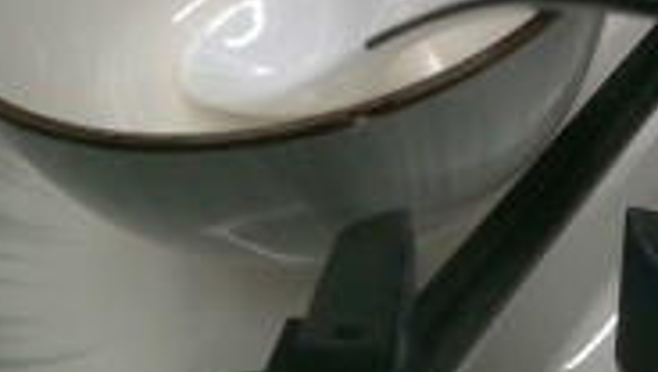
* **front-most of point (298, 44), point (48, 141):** point (48, 141)
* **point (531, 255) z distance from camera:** 11.5 cm
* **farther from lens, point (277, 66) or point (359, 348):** point (277, 66)
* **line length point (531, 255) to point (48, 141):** 6.9 cm
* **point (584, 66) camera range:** 12.2 cm
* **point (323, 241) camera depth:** 12.2 cm
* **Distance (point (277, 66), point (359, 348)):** 10.9 cm
